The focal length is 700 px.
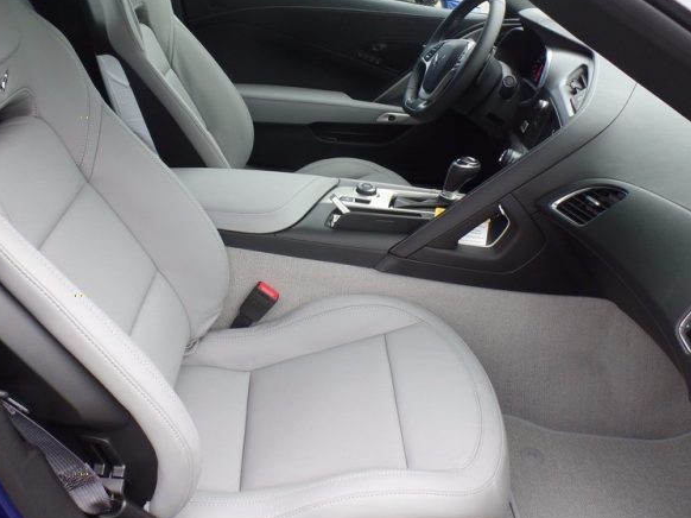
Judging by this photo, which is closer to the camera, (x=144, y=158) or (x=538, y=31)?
(x=144, y=158)

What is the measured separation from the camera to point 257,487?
1.08 meters

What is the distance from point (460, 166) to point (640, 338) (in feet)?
1.73

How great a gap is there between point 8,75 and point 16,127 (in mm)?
84

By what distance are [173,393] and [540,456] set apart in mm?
910

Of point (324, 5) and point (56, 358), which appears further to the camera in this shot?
point (324, 5)

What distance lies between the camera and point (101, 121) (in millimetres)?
1169

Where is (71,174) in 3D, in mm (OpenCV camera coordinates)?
(-442, -137, 1099)

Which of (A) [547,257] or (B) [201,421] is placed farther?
(A) [547,257]

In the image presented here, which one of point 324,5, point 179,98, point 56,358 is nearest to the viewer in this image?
point 56,358

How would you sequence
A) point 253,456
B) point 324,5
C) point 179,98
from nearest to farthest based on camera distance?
point 253,456 < point 179,98 < point 324,5

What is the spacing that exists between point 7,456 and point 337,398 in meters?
0.54

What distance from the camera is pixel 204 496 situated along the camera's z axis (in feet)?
3.48

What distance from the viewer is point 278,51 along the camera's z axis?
9.06 ft

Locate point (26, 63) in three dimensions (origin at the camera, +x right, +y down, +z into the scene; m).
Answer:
(-0.47, -0.29, 1.00)

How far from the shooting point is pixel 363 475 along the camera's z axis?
40.3 inches

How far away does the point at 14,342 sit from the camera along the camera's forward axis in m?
0.83

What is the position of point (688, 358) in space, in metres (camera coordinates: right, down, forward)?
(0.49, 0.14, 1.04)

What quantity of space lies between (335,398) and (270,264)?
383mm

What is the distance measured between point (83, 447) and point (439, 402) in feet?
1.85

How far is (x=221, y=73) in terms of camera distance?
2.19 meters

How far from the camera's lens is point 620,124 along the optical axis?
1351 millimetres

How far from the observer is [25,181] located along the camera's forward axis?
38.3 inches
